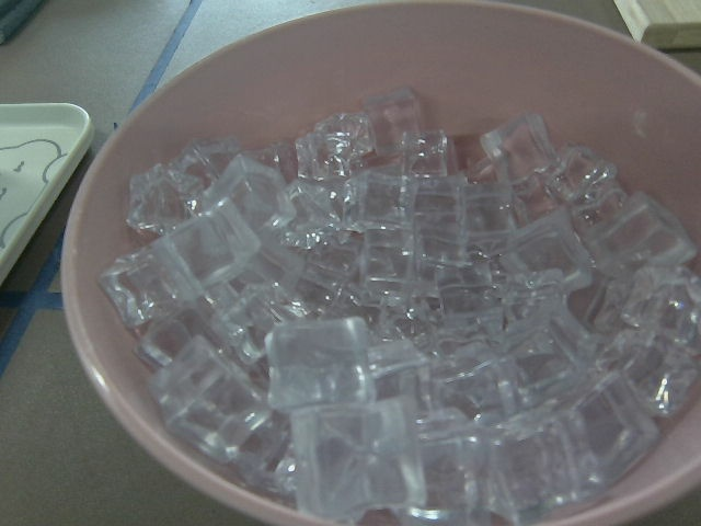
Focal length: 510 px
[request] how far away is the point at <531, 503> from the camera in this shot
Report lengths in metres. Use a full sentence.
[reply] From the viewpoint of this photo, the point at <531, 503> is 0.116 metres away.
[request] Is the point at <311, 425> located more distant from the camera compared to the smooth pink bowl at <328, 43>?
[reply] no
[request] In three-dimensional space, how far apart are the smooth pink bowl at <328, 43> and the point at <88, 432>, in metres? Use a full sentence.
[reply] The real-world distance between the smooth pink bowl at <328, 43> and the point at <88, 432> is approximately 0.190 metres.
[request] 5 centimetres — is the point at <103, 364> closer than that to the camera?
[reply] no
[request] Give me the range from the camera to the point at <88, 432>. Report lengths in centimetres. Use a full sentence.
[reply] The distance between the lens and the point at <88, 432> is 21.1 centimetres.
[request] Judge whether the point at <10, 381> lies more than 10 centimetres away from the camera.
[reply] yes
